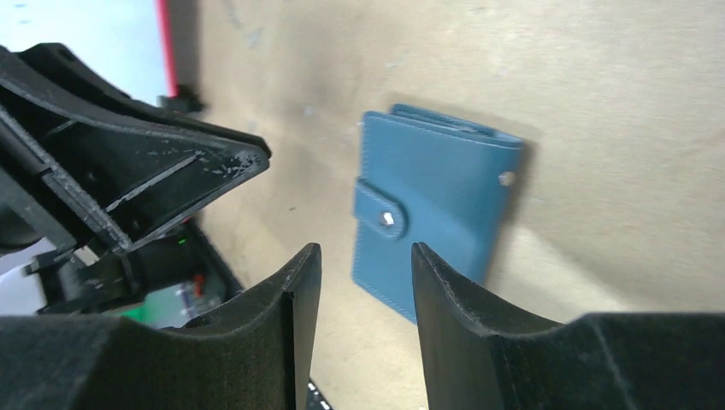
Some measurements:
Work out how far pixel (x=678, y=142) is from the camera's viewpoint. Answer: 0.119 m
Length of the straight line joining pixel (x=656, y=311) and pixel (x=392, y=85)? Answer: 0.152 m
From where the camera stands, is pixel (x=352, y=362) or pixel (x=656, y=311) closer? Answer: pixel (x=656, y=311)
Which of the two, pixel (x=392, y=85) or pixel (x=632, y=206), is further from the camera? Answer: pixel (x=392, y=85)
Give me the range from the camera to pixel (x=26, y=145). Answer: 0.156 m
